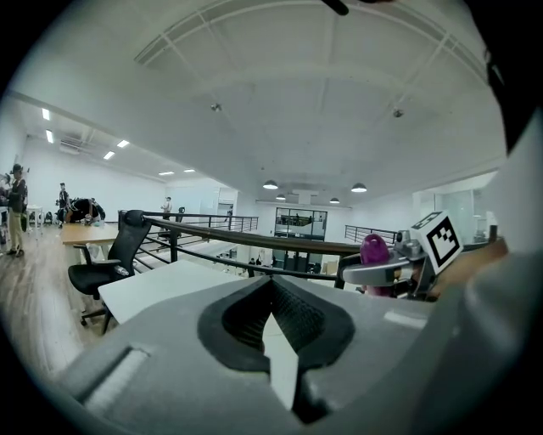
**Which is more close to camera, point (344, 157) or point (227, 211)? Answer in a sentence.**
Depth-wise, of point (344, 157) and point (227, 211), the nearer is point (344, 157).

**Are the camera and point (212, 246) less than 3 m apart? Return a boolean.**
False

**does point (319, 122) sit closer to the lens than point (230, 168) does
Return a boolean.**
True

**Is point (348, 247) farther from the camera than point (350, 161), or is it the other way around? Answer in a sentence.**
Measured from the camera, the farther of point (348, 247) and point (350, 161) is point (350, 161).

